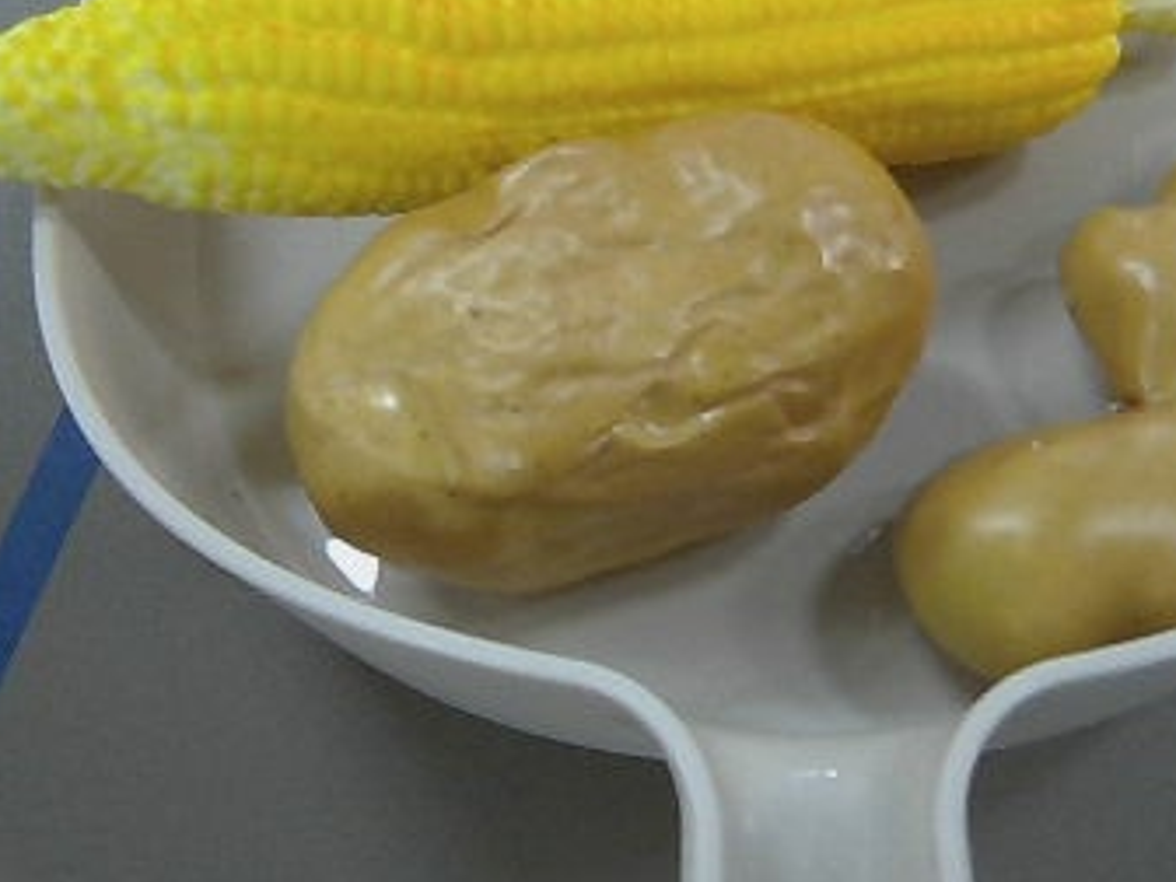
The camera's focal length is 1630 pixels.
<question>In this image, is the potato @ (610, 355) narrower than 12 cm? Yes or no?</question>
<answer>yes</answer>
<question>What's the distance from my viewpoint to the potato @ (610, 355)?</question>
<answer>approx. 8.0 in</answer>
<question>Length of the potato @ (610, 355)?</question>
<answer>approx. 3.4 in</answer>
